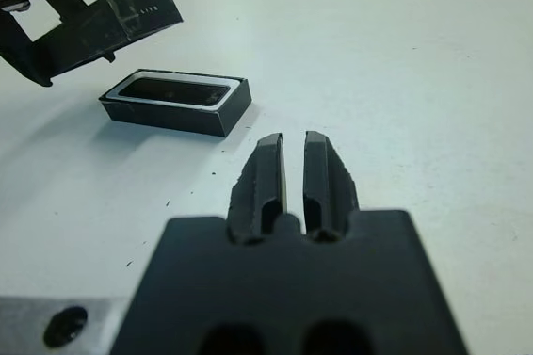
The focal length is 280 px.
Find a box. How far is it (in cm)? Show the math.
Position in the image: (173, 100)
Edges: (106, 93), (246, 108)
Apparent size = √((246 − 106)² + (108 − 93)²) = 141 px
Physical size ≈ 10.9 cm
Distance from the camera = focal length × physical size ÷ apparent size = 280 × 10.9 ÷ 141 = 21.6 cm
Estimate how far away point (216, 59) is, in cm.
29.5
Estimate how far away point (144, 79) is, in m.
0.230
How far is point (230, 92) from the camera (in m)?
0.204
